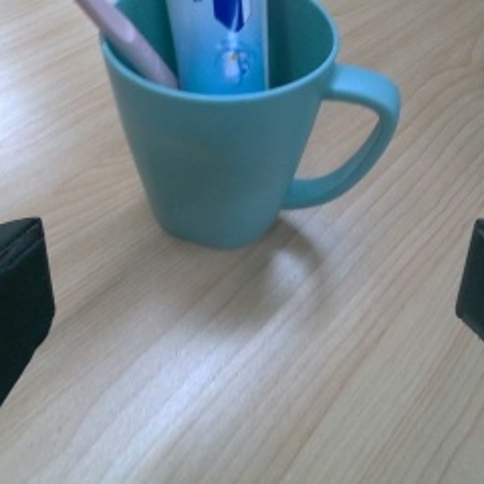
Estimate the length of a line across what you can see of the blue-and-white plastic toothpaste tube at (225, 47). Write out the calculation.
True size ≈ 3.6 cm
Edge pixels: (176, 47), (267, 47)
Apparent size = 267 - 176 = 91 px
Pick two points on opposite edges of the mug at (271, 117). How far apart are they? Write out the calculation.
True size ≈ 10.7 cm
Edge pixels: (131, 154), (394, 85)
Apparent size = √((394 - 131)² + (154 - 85)²) = 272 px
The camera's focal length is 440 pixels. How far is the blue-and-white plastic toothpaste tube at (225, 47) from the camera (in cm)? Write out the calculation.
Depth = focal length × true size / apparent size = 440 × 3.6 / 91 = 17.4 cm
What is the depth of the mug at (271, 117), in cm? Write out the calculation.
Depth = focal length × true size / apparent size = 440 × 10.7 / 272 = 17.3 cm
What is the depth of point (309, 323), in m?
0.206
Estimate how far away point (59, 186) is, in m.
0.246
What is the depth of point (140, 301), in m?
0.209
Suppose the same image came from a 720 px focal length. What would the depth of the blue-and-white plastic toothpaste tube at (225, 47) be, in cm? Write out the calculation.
Depth = focal length × true size / apparent size = 720 × 3.6 / 91 = 28.5 cm
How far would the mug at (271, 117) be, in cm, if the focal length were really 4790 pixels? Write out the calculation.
Depth = focal length × true size / apparent size = 4790 × 10.7 / 272 = 188.4 cm
